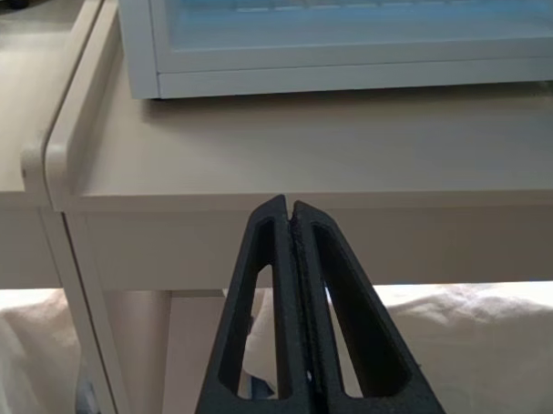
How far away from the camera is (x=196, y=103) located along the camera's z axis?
1.599 ft

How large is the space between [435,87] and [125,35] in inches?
10.12

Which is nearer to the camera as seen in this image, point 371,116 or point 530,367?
point 371,116

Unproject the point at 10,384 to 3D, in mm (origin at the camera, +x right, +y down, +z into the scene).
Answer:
(-310, 206, 666)

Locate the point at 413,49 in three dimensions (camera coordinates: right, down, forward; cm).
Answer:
(10.3, -11.9, 47.3)

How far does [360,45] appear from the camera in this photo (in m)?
0.465

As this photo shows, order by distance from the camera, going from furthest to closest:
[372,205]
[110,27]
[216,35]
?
[110,27] → [216,35] → [372,205]

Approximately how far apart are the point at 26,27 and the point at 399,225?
42.2 cm

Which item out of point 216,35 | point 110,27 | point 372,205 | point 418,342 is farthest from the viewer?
point 418,342

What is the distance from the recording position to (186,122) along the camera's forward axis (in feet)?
1.527

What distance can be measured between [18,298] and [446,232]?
480 millimetres

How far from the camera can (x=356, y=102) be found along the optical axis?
1.627 ft

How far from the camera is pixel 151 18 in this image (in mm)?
426

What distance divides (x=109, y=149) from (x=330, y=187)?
0.532 feet

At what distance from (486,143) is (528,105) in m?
0.074

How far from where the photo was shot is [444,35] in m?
0.478

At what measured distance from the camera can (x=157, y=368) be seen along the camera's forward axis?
2.541 ft

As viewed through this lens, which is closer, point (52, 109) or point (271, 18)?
point (52, 109)

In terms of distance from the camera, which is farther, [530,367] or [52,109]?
[530,367]

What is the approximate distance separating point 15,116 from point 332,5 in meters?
0.272

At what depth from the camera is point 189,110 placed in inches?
18.88

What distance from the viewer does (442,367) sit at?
2.366ft

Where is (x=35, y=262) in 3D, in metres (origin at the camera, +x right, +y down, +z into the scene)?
(-0.182, 0.042, 0.438)
